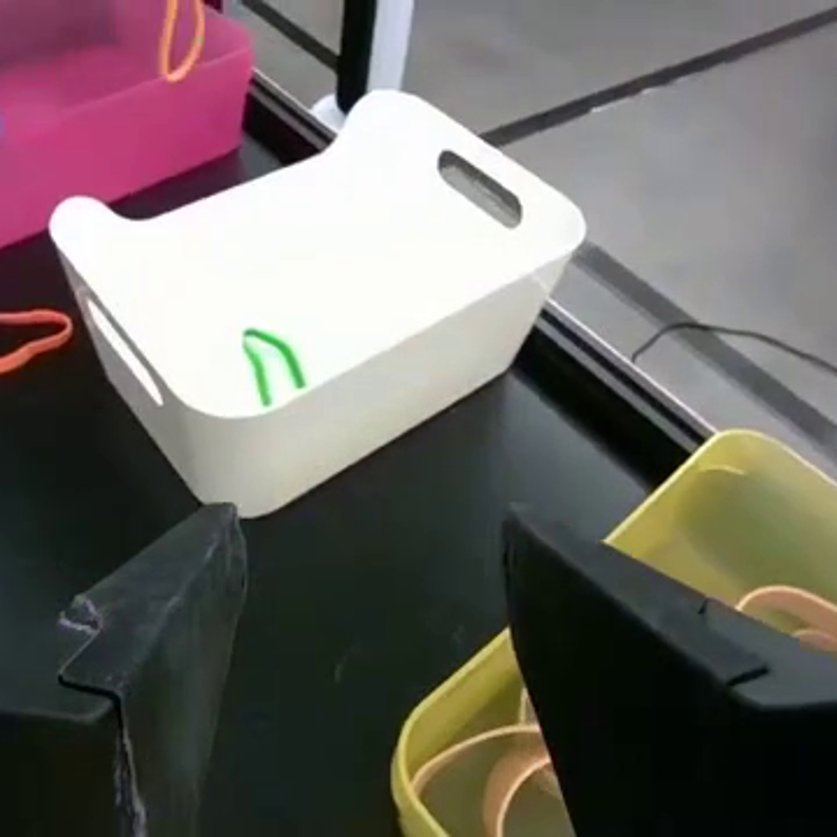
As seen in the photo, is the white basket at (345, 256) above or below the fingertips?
above
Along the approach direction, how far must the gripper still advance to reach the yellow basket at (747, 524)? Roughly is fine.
about 15 centimeters
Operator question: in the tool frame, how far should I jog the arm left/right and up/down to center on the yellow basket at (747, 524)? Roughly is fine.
right 15 centimeters and down 8 centimeters
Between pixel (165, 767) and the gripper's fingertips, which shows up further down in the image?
pixel (165, 767)
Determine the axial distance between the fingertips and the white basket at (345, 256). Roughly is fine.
about 30 centimeters
